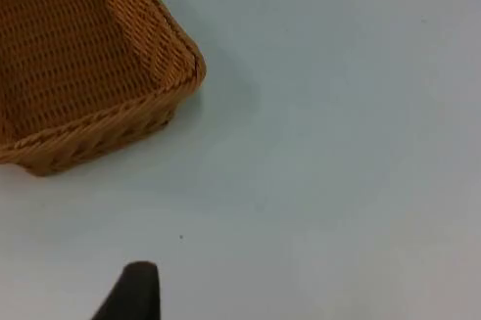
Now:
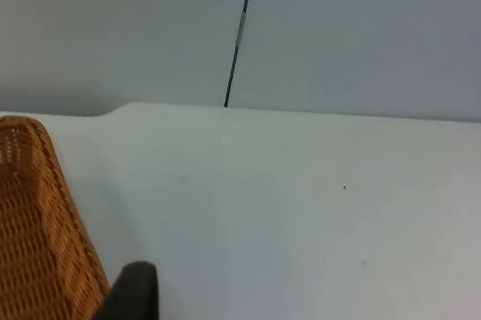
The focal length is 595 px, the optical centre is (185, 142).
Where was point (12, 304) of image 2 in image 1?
[84, 59]
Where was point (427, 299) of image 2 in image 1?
out of view
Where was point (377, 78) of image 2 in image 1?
out of view
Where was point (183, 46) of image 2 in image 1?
out of view
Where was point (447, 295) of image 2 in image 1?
out of view
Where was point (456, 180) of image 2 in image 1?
out of view
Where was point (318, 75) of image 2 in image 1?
out of view
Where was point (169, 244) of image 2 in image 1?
[228, 17]
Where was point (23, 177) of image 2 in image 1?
out of view
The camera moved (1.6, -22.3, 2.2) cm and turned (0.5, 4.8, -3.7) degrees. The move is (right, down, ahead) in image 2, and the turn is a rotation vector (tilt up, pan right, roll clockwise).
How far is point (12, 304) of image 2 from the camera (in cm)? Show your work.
Match in image 1: (84, 59)
Lens distortion: small
With the camera's turn undone = (84, 59) rotated by (-0.5, -4.8, 3.7) degrees = (38, 55)
Disparity in y = 55 - 304 = -249 px
Pixels from centre = 55 - 142 = -87 px
Depth = (focal length × move down - pixels from centre × move ahead) / disparity = (595 × (-22.3) - (-87) × 2.2) / (-249) = (-13268.5 - (-191.4)) / (-249) = -13077.1 / (-249) = 52.5 cm
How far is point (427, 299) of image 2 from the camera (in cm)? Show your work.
Match in image 1: out of view, so can't triangulate
Depth ≈ 57.6 cm
